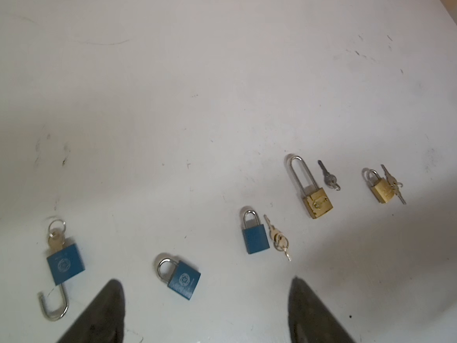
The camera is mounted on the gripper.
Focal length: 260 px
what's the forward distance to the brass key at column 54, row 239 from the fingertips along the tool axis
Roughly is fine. 119 mm
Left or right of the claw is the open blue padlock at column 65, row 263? left
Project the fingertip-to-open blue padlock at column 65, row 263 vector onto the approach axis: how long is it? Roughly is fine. 102 mm
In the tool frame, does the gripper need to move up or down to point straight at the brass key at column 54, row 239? down
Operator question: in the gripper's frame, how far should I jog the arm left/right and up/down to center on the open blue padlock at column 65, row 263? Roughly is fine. left by 123 mm, then down by 102 mm
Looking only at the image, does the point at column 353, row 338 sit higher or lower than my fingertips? lower
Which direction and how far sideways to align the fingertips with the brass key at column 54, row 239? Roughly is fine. left by 139 mm
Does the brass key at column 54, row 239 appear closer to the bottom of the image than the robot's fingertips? no
